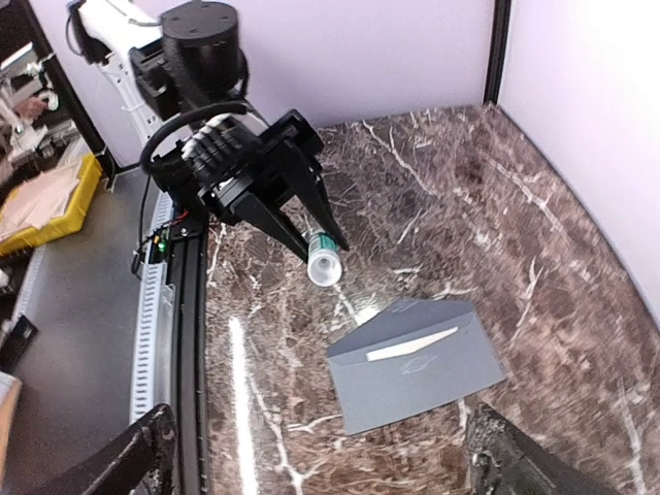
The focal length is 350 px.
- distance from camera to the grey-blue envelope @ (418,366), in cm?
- approximately 43.3 centimeters
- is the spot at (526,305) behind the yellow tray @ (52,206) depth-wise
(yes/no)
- no
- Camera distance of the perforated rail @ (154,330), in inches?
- approximately 20.2 inches
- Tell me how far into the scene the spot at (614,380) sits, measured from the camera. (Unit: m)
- approximately 0.362 meters
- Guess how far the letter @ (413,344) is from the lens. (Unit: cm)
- approximately 45.3 centimeters
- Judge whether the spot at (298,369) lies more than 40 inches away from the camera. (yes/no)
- no
